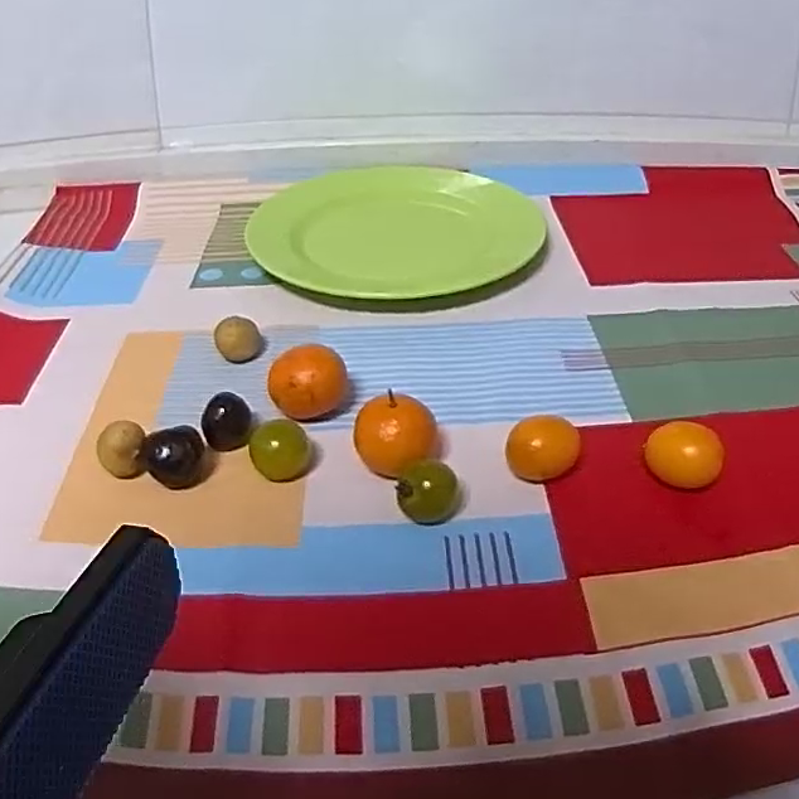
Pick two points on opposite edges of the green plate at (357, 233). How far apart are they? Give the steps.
True size ≈ 21.8 cm
Edge pixels: (246, 233), (546, 233)
Size in pixels = 546 - 246 = 300 px
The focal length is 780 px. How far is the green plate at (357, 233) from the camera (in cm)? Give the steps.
Distance = focal length × true size / size in pixels = 780 × 21.8 / 300 = 56.7 cm
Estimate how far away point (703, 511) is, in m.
0.345
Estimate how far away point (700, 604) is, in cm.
29.6
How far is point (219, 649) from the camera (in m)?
0.267
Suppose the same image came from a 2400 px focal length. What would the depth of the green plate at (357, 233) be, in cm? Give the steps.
Distance = focal length × true size / size in pixels = 2400 × 21.8 / 300 = 174.4 cm
